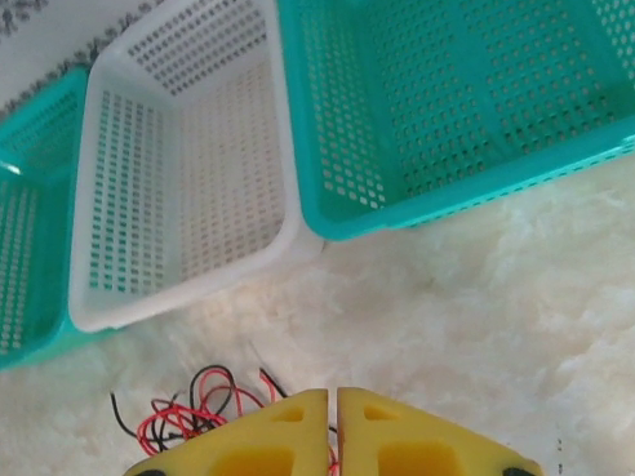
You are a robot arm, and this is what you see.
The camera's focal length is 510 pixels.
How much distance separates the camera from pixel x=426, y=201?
Close to 31.2 centimetres.
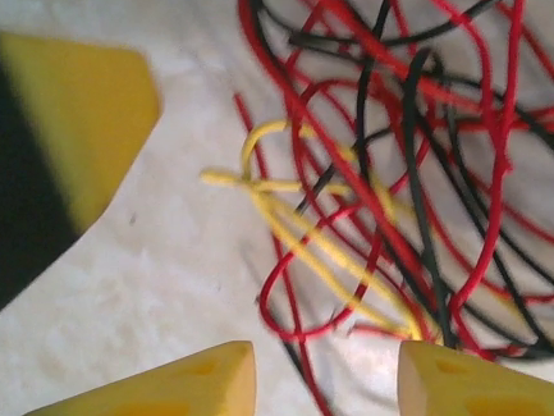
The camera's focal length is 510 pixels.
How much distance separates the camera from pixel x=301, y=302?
Close to 21.3 centimetres.
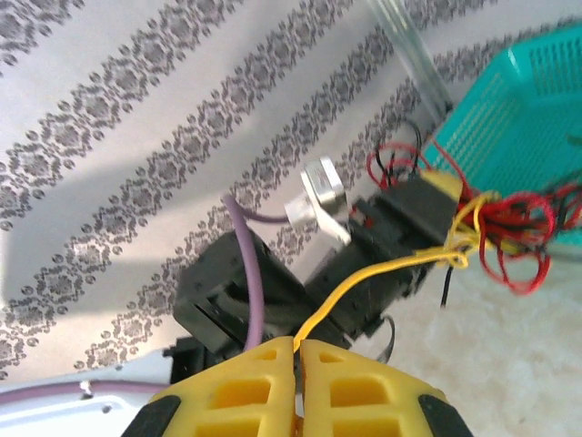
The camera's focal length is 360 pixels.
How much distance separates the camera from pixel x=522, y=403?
Close to 36.1 centimetres.
